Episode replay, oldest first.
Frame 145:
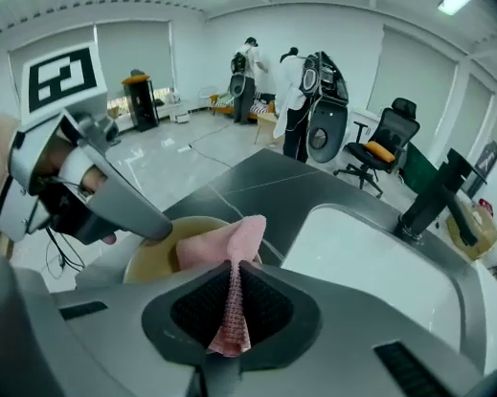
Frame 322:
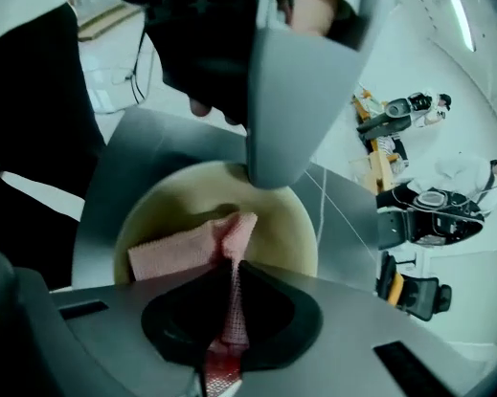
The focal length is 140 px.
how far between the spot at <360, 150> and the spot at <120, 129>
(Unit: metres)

~2.964 metres

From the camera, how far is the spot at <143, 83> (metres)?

~0.948 metres

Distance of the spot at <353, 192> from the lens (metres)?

~0.239 metres

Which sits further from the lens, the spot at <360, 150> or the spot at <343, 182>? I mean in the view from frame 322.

the spot at <360, 150>

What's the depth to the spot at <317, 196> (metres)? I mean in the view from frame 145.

~0.264 metres

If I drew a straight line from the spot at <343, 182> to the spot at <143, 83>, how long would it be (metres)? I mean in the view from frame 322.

~1.764 metres

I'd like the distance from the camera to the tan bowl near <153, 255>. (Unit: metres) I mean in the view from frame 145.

~0.121 metres

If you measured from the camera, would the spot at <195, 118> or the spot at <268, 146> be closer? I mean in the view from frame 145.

the spot at <268, 146>

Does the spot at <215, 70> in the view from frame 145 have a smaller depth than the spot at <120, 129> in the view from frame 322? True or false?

false

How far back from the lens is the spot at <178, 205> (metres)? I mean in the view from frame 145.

~0.216 metres

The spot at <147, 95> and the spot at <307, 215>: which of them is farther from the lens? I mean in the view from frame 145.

the spot at <147, 95>

